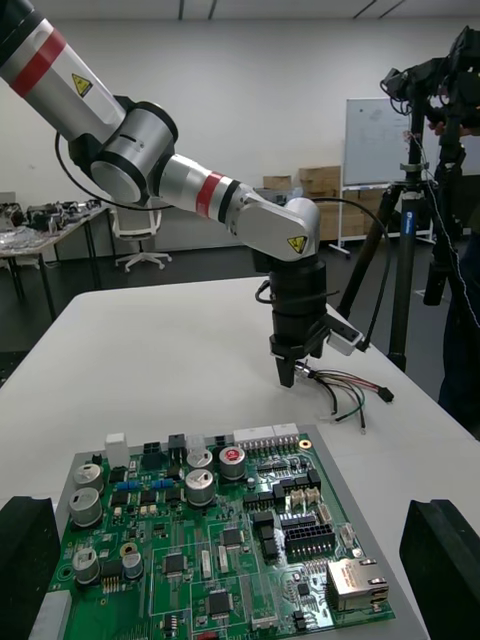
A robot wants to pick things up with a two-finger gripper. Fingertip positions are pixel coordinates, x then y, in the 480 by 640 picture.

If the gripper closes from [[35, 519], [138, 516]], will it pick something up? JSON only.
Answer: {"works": true}

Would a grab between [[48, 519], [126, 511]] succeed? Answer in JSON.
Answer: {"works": true}

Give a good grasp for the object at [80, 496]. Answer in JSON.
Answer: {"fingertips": [[57, 519], [117, 510]]}

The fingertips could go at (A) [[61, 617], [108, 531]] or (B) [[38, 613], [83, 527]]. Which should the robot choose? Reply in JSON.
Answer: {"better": "A", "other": "slips"}

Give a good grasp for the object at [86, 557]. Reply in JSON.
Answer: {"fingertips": [[95, 537], [112, 611]]}

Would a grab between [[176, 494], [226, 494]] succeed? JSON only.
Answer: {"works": true}

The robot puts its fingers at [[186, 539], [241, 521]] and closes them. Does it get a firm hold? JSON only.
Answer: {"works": false, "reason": "misses"}

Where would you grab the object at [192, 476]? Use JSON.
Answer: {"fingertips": [[172, 495], [230, 491]]}

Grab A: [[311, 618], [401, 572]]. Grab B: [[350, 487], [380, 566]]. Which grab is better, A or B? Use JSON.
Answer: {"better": "A", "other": "finger_hits_object"}

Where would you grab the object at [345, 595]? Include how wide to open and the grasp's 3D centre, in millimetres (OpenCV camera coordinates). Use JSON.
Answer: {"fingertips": [[342, 553], [372, 632]], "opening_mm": 39, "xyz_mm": [60, 133, 193]}

